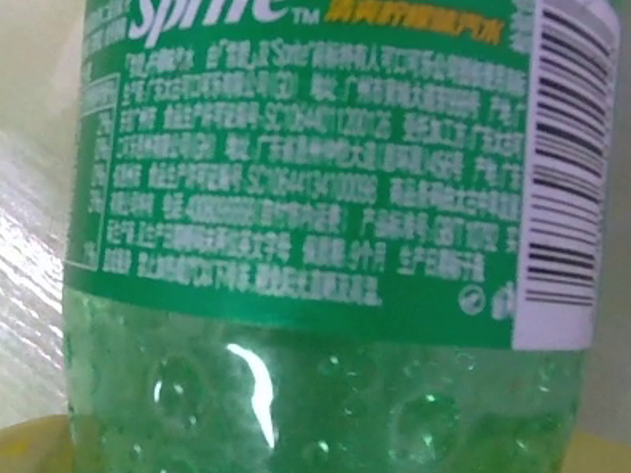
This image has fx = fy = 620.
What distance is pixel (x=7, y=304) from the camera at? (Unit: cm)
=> 10.8 centimeters
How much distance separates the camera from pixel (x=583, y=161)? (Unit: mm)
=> 69 millimeters
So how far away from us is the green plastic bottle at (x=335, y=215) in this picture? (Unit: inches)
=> 2.3 inches
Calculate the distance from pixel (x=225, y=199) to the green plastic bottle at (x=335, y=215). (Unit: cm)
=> 1.1 centimeters
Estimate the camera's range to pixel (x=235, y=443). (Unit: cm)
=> 5.9 centimeters
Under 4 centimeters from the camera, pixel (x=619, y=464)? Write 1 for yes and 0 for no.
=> 0
